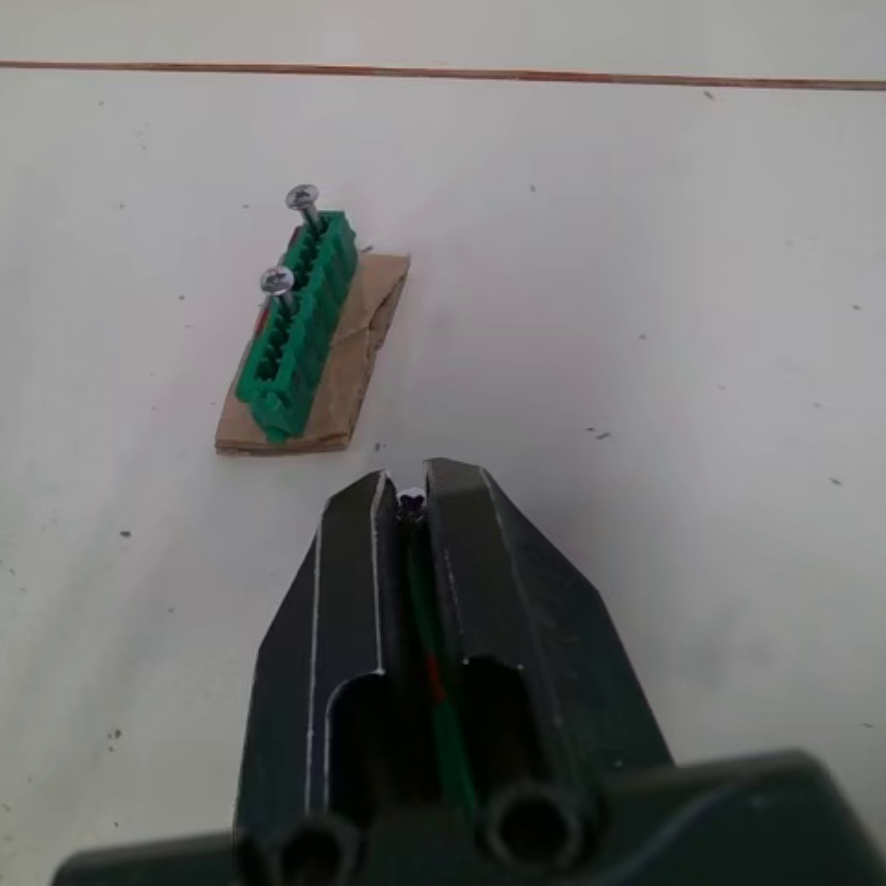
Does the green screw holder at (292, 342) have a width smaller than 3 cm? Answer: yes
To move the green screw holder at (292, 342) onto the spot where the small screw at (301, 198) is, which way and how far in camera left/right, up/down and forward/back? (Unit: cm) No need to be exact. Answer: 0 cm to the right, 3 cm up, 1 cm forward
